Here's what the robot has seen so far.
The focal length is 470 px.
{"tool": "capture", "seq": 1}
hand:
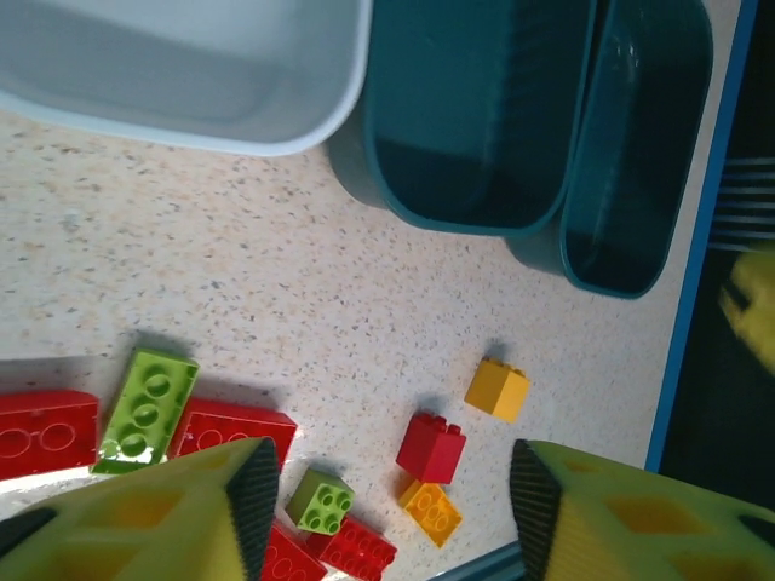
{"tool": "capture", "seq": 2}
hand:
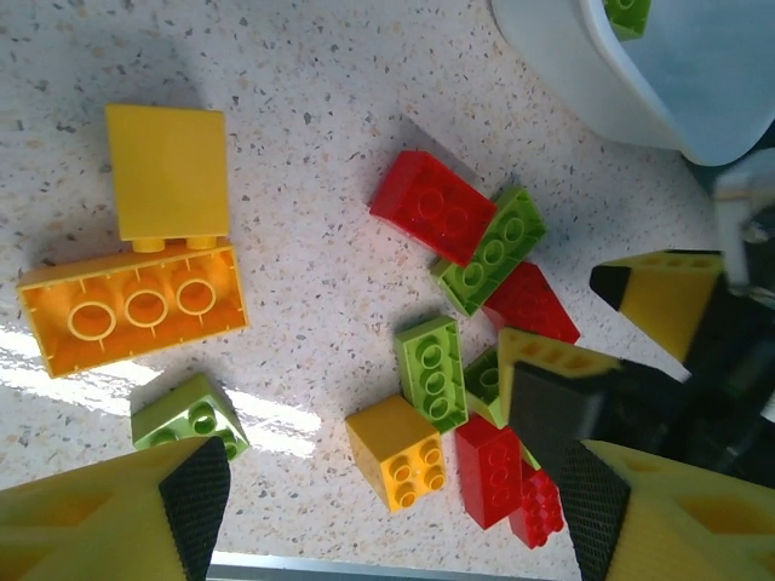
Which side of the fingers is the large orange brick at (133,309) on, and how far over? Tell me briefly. Looks like 86 millimeters left.
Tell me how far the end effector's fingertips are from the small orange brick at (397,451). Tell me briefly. Looks like 121 millimeters.
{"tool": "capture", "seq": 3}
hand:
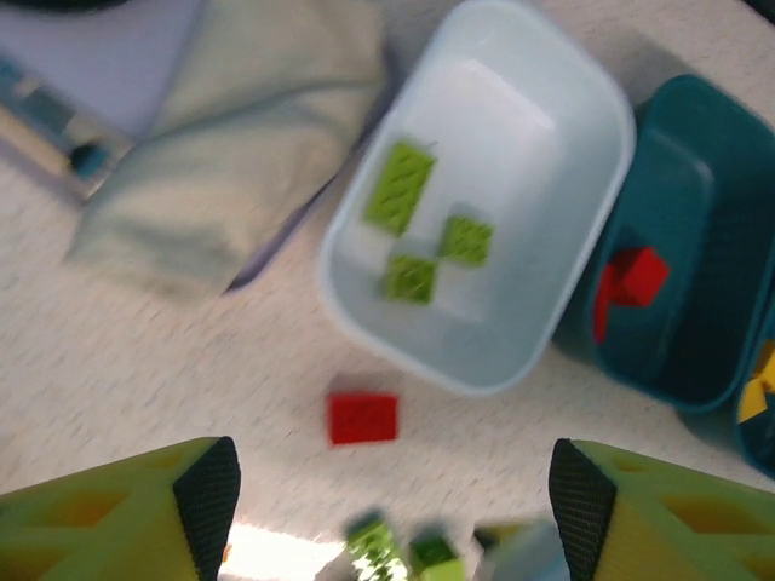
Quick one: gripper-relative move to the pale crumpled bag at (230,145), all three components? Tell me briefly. 94 millimeters left, 24 millimeters up and 207 millimeters forward in the gripper frame.
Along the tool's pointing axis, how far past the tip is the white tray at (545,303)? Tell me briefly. Around 221 millimeters forward.
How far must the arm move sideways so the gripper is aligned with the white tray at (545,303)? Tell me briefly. 104 millimeters right, approximately.
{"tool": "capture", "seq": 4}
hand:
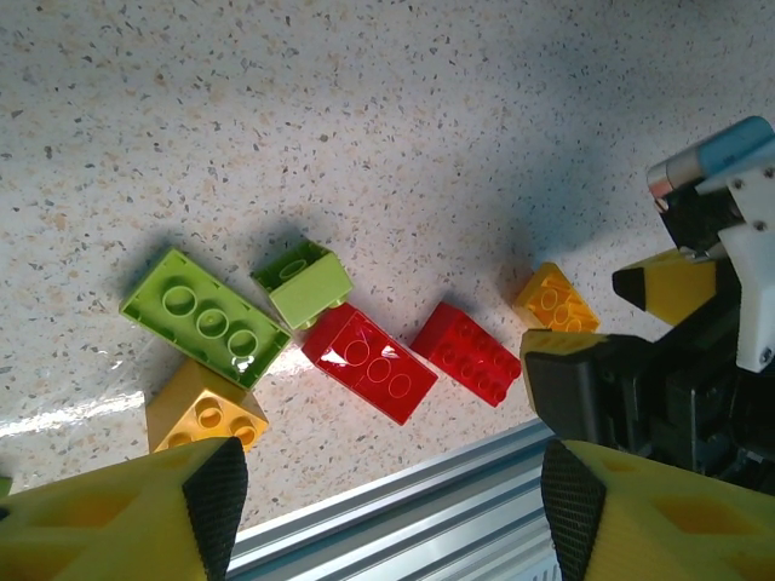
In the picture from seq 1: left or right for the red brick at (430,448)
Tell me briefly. From what I can see, right.
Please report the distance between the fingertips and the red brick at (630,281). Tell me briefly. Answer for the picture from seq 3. The red brick at (630,281) is 346 millimeters away.
